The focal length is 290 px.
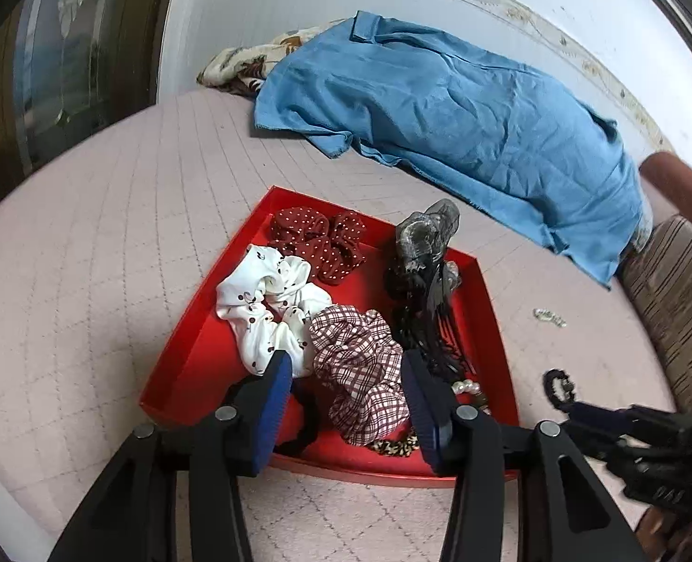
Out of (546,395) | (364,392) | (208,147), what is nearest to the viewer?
(364,392)

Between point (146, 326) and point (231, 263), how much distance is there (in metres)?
0.082

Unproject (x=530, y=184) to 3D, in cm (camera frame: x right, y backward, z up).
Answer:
(39.0, -49.6, 20.5)

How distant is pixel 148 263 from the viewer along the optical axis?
8.02 inches

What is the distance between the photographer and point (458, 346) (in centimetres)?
21.8

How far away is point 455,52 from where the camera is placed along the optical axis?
0.560 m

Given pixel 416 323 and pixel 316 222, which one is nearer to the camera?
pixel 416 323

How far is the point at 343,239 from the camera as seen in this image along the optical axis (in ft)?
0.815

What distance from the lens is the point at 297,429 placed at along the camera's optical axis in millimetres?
153

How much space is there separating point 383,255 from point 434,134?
13.14 inches

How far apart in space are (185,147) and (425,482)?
0.490m

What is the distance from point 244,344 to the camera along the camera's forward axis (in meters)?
0.162

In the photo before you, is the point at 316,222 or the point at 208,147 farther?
the point at 208,147

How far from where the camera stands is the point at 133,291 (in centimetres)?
18.1

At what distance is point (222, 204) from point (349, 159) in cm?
26.7

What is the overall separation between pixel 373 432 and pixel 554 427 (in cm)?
9.0

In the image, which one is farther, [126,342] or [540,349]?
[540,349]

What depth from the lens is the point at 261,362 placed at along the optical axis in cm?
15.8

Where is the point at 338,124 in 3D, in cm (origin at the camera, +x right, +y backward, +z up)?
(-1.4, -49.2, 29.9)

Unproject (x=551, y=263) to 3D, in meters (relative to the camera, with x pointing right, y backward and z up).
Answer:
(0.407, -0.464, 0.036)

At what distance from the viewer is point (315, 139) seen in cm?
45.7

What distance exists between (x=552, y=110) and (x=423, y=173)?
37.1 centimetres

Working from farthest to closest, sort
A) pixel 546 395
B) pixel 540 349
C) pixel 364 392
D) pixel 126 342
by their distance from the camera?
pixel 540 349, pixel 546 395, pixel 126 342, pixel 364 392
